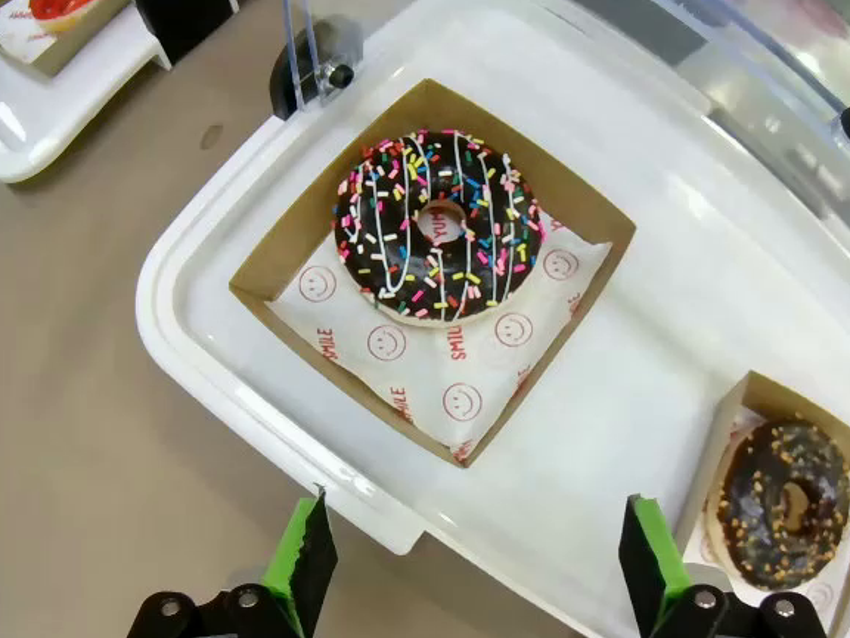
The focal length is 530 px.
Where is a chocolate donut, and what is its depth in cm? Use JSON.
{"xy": [424, 282], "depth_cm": 21.6}
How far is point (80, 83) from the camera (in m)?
0.244
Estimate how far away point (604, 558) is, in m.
0.245
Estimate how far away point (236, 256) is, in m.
0.238
